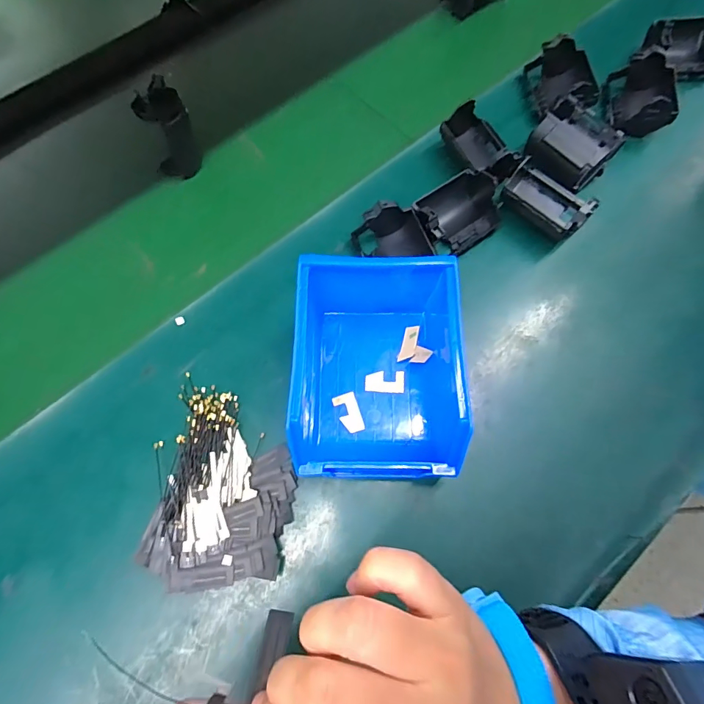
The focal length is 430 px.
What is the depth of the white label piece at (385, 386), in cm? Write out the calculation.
Opposite edges: (364, 382), (404, 382)
Physical size: about 3.1 cm
Size in the image = 404 - 364 = 40 px
Distance = focal length * physical size / size in the image = 430 * 3.1 / 40 = 33.3 cm
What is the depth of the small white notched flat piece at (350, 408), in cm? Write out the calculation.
Opposite edges: (342, 394), (356, 433)
Physical size: about 3.1 cm
Size in the image = sqrt((356 - 342)^2 + (433 - 394)^2) = 41 px
Distance = focal length * physical size / size in the image = 430 * 3.1 / 41 = 32.5 cm
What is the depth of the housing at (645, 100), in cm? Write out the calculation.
Opposite edges: (641, 57), (640, 138)
Physical size: about 7.7 cm
Size in the image = sqrt((641 - 640)^2 + (138 - 57)^2) = 81 px
Distance = focal length * physical size / size in the image = 430 * 7.7 / 81 = 40.9 cm
